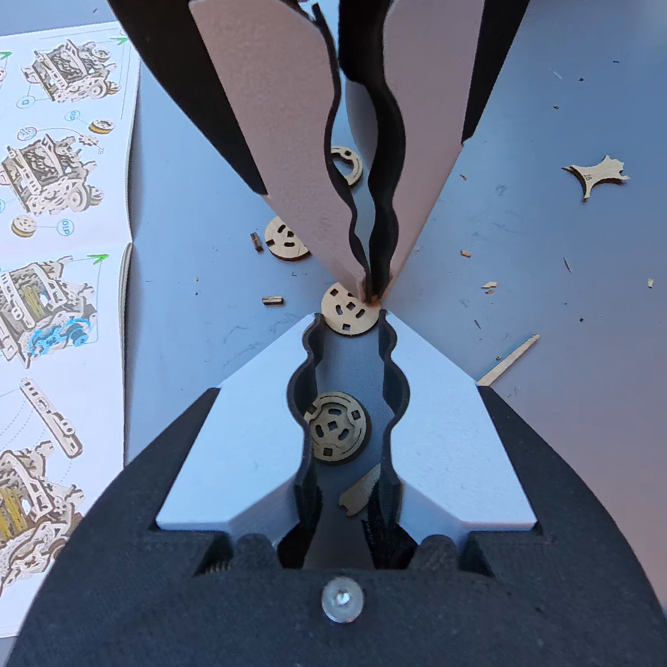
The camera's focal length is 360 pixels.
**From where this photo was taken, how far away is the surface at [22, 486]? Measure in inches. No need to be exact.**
6

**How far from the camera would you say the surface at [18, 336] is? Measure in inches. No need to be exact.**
6

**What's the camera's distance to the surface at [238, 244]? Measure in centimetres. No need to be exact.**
17

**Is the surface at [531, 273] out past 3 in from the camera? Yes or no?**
Yes.

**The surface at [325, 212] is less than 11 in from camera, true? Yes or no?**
Yes.

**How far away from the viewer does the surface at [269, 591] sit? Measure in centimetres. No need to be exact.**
5

